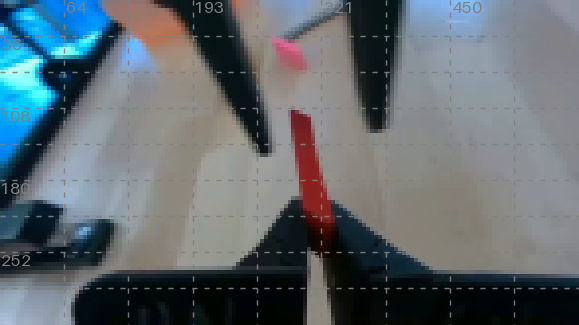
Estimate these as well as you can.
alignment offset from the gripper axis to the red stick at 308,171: Left 0 centimetres, up 2 centimetres.
